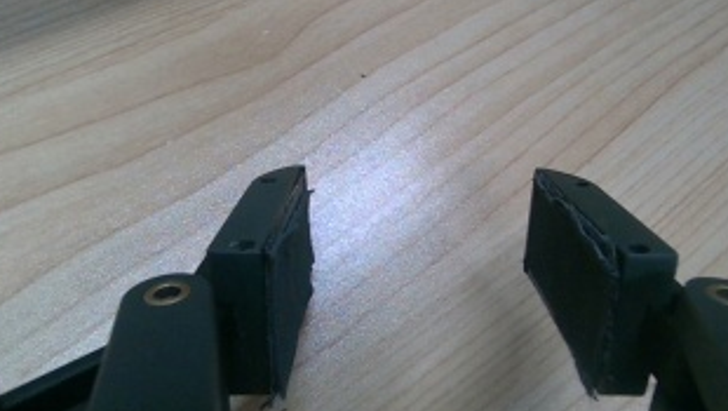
> Is the point at (252, 27) out past 90 mm from the camera?
Yes.
> Depth estimate for the point at (48, 109), please. [millimetres]
Roughly 118 mm.
> does the point at (693, 334) exceed 150 mm in distance from the camera
No.
> How far is the point at (78, 88) from where the picture was taken? [millimetres]
The depth is 121 mm.
> Could you estimate how far the point at (97, 76) is from the camera? [millimetres]
That's 123 mm.
> What distance separates the point at (515, 266) from the camera? [millimetres]
118 mm, roughly.
> what is distance of the point at (172, 217) to the camera
[millimetres]
The depth is 112 mm.
